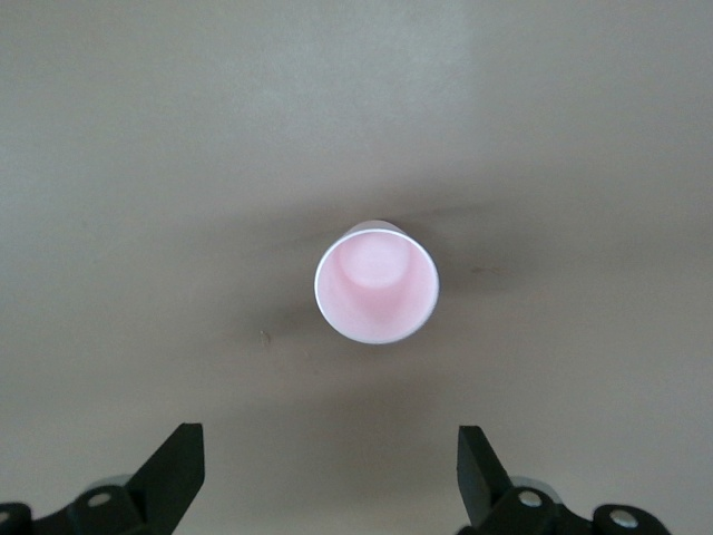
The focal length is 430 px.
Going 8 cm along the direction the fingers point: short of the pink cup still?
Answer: yes
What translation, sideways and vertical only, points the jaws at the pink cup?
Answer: right by 2.4 cm and up by 4.1 cm
